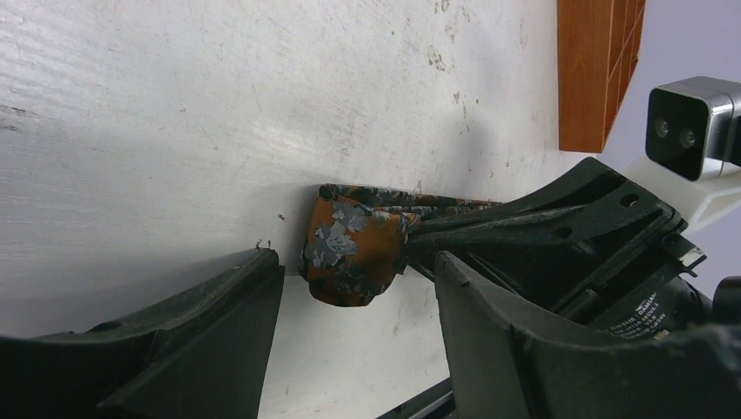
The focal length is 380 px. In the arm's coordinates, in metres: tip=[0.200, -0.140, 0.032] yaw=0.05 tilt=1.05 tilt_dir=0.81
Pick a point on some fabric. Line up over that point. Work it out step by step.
Fabric: pixel (366, 218)
Spot straight below the gripper: (348, 254)
Offset right in the image ≈ 0.008 m
Offset up in the image ≈ 0.014 m
Image right, in the arm's axes = (cos(yaw), sin(yaw)) = (cos(0.05), sin(0.05)) = (0.999, 0.050)
Image up, in the arm's axes = (-sin(yaw), cos(yaw)) = (-0.050, 0.999)
Move = offset right × image right + offset up × image up = 0.008 × (0.999, 0.050) + 0.014 × (-0.050, 0.999) = (0.007, 0.014) m
Target = tip + move = (0.200, -0.140) + (0.007, 0.014) = (0.207, -0.126) m
Distance to move = √(0.007² + 0.014²) = 0.016 m
Lined up before moving (within 0.02 m)? 0.016 < 0.02, so yes
